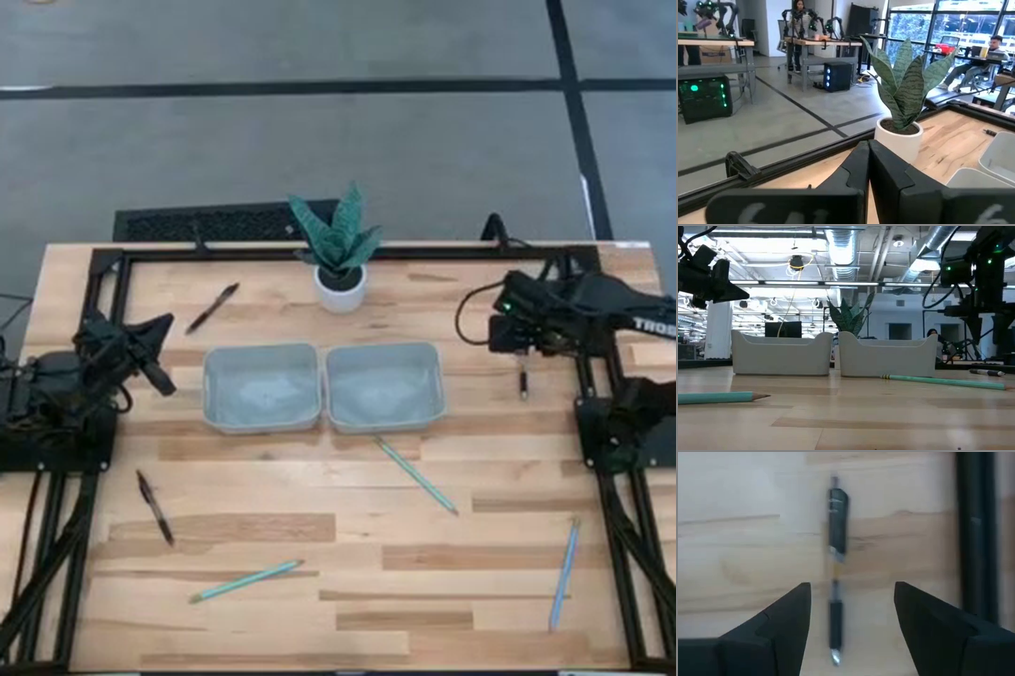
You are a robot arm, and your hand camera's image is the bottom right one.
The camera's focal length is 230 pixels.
[request] The gripper tips — how far from the black frame rail at 975,521 (centimeters)? Answer in a sentence.
[reply] Distance is 11.9 cm.
[request] Horizontal and vertical move so the jaws point at the dark pen at 836,528 (centimeters)? Answer in a sentence.
[reply] Shift 0.7 cm left and 1.0 cm up.
[request] How much further along its pointing direction must the tool tip go to reach the level of the dark pen at 836,528 (centimeters)? Tell me briefly.
[reply] About 7.3 cm.
